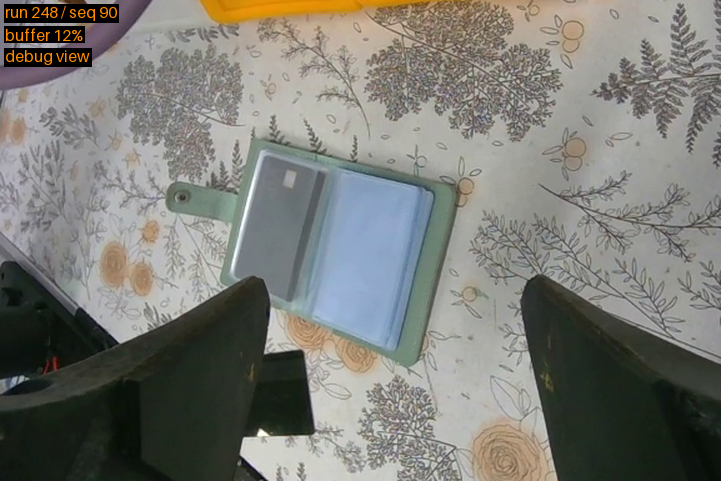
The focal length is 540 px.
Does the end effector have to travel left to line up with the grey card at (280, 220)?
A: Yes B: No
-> A
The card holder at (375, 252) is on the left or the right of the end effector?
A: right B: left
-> B
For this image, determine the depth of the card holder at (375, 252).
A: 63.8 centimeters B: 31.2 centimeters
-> B
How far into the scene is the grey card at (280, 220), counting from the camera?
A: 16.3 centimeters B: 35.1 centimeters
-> B
